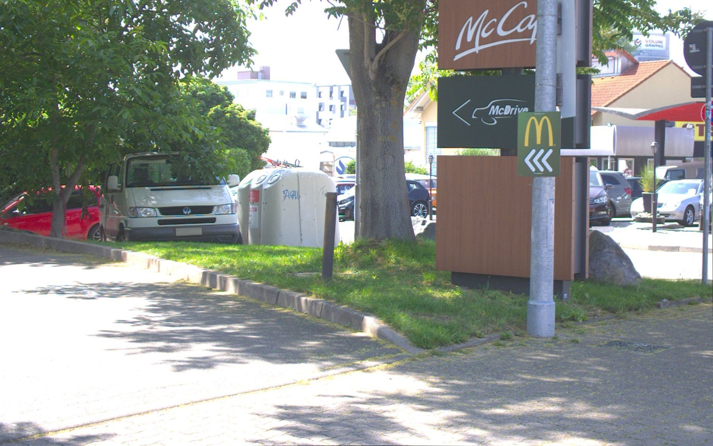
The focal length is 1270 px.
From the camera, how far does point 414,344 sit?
30.1 ft

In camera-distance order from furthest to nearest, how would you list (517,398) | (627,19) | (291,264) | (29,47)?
(29,47)
(627,19)
(291,264)
(517,398)

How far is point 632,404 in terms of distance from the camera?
7.65m

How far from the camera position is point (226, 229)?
19812mm

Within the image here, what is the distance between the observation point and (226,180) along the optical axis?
2049cm

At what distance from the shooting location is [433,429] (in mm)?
6735

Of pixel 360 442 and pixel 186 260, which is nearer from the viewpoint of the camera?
pixel 360 442

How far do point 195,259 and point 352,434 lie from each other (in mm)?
7972

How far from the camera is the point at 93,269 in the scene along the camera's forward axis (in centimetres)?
1491

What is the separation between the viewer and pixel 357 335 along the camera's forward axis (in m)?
9.75

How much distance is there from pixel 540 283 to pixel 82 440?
6.06 m

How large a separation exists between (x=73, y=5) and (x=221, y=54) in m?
3.58

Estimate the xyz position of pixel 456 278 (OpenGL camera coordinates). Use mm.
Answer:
(1013, -587, -12532)

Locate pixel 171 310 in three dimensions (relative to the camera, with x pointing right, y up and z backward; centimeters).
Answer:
(-163, -81, -1134)

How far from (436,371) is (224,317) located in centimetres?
284

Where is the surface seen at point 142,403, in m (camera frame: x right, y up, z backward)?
(-1.18, -1.02, -7.07)

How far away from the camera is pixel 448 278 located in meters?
12.5

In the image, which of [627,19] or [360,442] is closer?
[360,442]

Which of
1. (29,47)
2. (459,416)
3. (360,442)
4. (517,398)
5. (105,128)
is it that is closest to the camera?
(360,442)

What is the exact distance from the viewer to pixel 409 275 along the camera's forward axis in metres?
12.6

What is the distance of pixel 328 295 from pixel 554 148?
2.44m

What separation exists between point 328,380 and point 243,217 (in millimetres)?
12272

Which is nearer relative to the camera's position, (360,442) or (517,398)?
(360,442)
